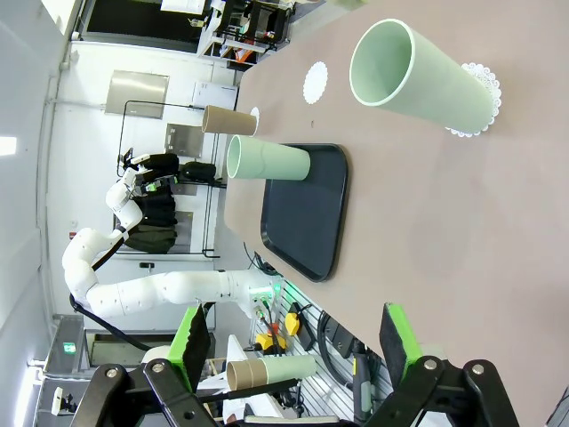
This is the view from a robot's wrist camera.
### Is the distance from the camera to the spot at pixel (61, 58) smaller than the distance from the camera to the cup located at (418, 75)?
no

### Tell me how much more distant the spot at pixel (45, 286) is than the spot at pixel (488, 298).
122.1 in more distance.

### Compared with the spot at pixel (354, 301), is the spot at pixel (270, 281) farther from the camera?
yes

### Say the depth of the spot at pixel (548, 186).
Roughly 9.8 in from the viewpoint.

